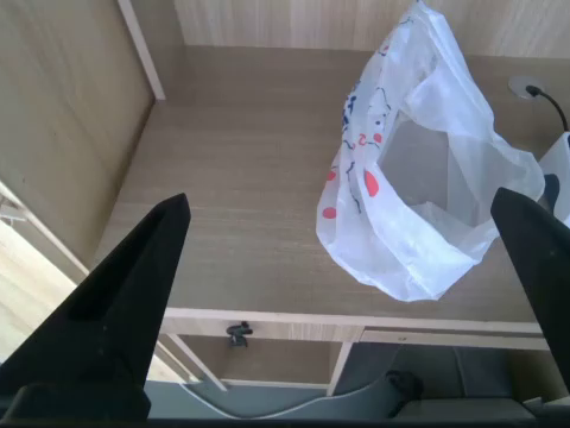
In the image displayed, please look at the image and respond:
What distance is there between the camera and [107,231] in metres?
0.473

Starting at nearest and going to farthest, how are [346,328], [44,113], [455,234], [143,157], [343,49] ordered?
[44,113]
[455,234]
[346,328]
[143,157]
[343,49]

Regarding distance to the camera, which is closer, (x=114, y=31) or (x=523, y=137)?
(x=114, y=31)

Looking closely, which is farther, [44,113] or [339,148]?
[339,148]

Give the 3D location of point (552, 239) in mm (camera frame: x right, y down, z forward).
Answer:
(65, 6, 93)

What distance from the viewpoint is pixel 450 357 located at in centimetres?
104.9

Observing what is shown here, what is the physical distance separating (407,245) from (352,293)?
0.285 feet

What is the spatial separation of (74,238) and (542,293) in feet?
1.543

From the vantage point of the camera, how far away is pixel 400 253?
15.00 inches

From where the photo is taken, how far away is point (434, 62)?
1.719 feet

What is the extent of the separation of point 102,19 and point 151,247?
469mm

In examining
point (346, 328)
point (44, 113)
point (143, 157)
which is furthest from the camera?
point (143, 157)

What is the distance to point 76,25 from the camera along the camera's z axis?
42.7 centimetres

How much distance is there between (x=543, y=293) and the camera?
96 millimetres

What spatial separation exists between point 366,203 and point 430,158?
178 millimetres

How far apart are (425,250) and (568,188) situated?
0.738ft

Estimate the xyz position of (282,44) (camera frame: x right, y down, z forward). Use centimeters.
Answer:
(-0.5, -28.4, 67.2)

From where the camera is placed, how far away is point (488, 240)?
0.375 meters

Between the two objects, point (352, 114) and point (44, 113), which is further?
point (352, 114)

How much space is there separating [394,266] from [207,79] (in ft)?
1.405

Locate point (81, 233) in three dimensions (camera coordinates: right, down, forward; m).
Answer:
(-0.237, 0.023, 0.470)

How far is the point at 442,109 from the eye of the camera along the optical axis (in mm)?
530

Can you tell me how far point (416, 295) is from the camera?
38.9 centimetres
